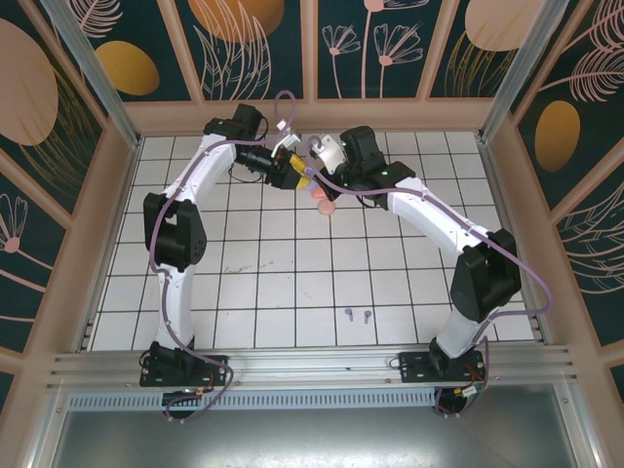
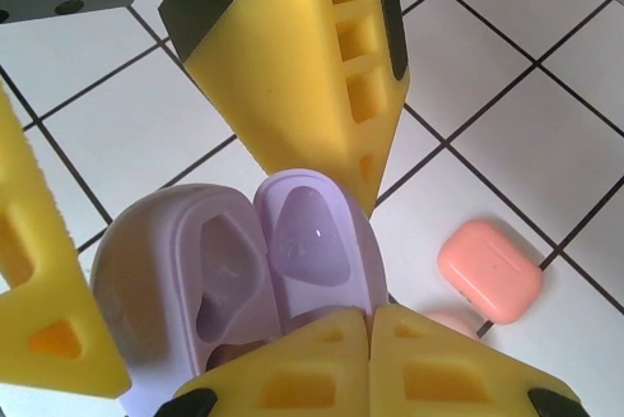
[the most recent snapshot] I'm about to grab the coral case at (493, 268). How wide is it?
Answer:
approximately 2.3 inches
